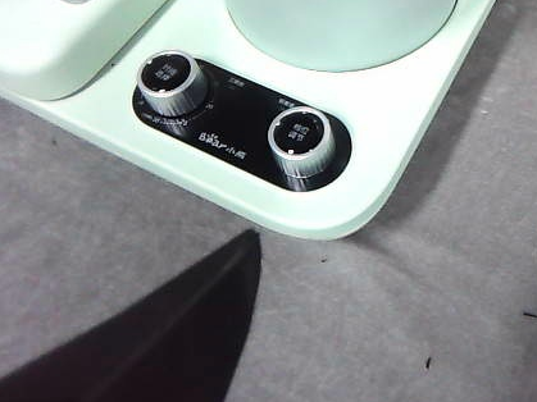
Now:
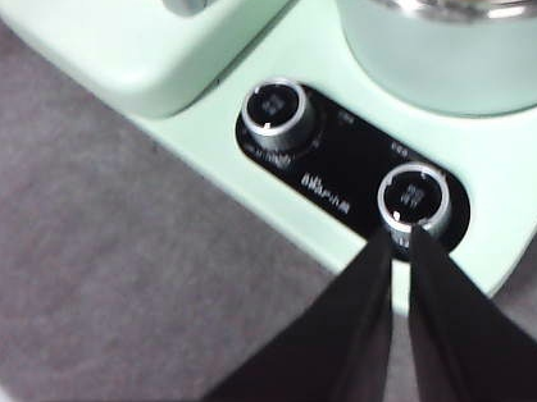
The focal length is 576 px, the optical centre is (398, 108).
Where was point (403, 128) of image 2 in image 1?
[287, 85]
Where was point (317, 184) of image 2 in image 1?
[213, 139]
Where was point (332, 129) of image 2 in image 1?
[224, 93]
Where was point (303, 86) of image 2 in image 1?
[194, 58]
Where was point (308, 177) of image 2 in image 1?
[204, 134]
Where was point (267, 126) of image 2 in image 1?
[162, 91]
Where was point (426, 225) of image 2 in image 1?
[313, 155]
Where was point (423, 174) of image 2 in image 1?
[305, 113]
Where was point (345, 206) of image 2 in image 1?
[241, 154]
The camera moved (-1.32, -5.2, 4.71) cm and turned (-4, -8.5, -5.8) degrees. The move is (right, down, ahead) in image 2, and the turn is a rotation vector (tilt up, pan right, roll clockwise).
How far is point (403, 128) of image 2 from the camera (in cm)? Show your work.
In image 1: (287, 85)
Lens distortion: small
With the camera's turn undone = (287, 85) rotated by (4, 8.5, 5.8) degrees = (378, 39)
Shift in y = 39 − 128 = -89 px
Pixels from centre = 39 − 108 = -69 px
Depth = (focal length × move down − pixels from centre × move ahead) / shift = (576 × (-5.2) − (-69) × 4.71) / (-89) = (-2995.2 − (-324.99)) / (-89) = -2670.21 / (-89) = 30.0 cm
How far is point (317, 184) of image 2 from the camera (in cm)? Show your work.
In image 1: (213, 139)
Lens distortion: small
With the camera's turn undone = (213, 139) rotated by (4, 8.5, 5.8) degrees = (303, 84)
Shift in y = 84 − 184 = -100 px
Pixels from centre = 84 − 108 = -24 px
Depth = (focal length × move down − pixels from centre × move ahead) / shift = (576 × (-5.2) − (-24) × 4.71) / (-100) = (-2995.2 − (-113.04)) / (-100) = -2882.16 / (-100) = 28.8 cm
